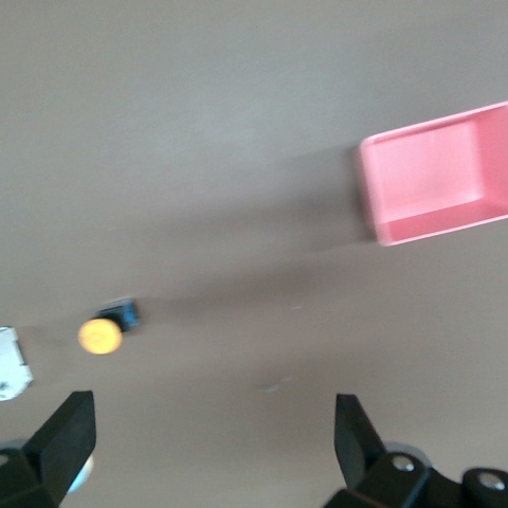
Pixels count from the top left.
The distance separating the yellow button from the fingertips is 29.3 cm.
You point straight at the pink bin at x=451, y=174 after moving 24.4 cm right and 11.6 cm up.
Along the gripper's pointing direction, the pink bin lies ahead of the fingertips by 30.6 cm.
